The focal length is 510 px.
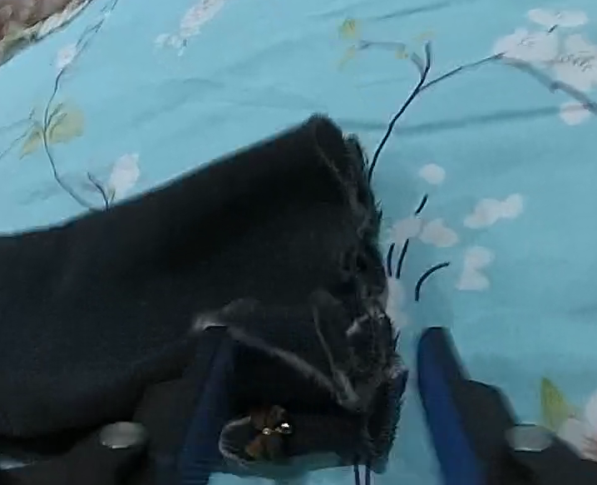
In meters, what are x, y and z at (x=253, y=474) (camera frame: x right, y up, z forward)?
(-0.014, -0.071, 0.146)

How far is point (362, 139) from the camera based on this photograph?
0.190 meters

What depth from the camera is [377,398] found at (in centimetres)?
12.7

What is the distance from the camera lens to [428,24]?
20.6 centimetres

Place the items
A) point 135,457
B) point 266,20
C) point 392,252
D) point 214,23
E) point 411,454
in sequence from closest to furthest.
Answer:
point 135,457
point 411,454
point 392,252
point 266,20
point 214,23

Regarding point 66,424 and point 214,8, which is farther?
point 214,8

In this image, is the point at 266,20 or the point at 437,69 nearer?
the point at 437,69

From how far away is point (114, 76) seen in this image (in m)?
0.358

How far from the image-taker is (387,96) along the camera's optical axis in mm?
195

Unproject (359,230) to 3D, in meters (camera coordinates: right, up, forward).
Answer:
(0.018, 0.003, 0.150)

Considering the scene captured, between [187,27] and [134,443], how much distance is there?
31.6 cm

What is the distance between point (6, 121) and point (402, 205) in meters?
0.429

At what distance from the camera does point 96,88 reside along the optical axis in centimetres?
36.5

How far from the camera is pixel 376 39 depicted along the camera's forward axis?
0.715 ft

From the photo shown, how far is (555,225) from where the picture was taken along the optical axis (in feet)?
0.438

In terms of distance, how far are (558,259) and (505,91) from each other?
2.75 inches

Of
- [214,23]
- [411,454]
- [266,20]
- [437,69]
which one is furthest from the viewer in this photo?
[214,23]

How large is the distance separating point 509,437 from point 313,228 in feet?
0.304

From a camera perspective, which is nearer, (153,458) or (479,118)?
(153,458)

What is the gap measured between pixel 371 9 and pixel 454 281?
0.505 feet

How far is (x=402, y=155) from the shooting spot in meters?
0.176

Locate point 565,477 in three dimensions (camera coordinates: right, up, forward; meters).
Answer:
(0.041, -0.038, 0.066)

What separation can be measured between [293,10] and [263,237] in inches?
6.41
